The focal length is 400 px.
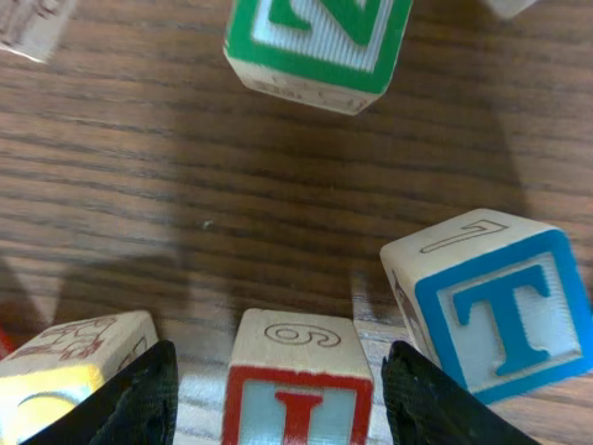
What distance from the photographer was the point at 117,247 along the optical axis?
10.5cm

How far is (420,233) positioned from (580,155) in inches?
1.76

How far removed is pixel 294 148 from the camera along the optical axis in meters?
0.102

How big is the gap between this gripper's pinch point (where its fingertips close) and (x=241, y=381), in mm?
17

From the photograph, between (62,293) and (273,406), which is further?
(62,293)

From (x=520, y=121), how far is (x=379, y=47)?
0.053 metres

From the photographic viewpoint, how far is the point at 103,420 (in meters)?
0.061

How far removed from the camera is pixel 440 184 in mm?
104

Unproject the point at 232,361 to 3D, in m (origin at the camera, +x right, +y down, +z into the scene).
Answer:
(-0.013, 0.028, 0.080)

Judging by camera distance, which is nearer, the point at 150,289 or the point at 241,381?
the point at 241,381

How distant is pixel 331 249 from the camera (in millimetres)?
106

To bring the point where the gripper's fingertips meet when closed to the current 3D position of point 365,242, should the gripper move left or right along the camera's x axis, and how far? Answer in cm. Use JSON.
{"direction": "right", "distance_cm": 2.3}

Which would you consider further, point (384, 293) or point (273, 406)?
point (384, 293)

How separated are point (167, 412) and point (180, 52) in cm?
8.5

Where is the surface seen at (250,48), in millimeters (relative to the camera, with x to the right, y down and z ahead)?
(-8, -30, 70)

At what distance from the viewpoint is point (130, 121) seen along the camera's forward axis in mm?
101

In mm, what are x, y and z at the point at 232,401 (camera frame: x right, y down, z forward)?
(-13, 36, 79)

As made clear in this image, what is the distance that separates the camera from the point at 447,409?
66mm

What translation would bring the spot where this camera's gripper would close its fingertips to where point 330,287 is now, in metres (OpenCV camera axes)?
(0.015, -0.016, 0.013)

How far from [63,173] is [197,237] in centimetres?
3.9

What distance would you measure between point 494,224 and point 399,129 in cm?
3.2

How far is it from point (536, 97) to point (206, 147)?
0.273ft

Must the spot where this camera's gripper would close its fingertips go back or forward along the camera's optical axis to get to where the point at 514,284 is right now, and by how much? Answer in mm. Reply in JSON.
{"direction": "back", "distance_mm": 18}

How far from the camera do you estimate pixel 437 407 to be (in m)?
0.067

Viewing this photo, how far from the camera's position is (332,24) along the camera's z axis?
6.9 centimetres
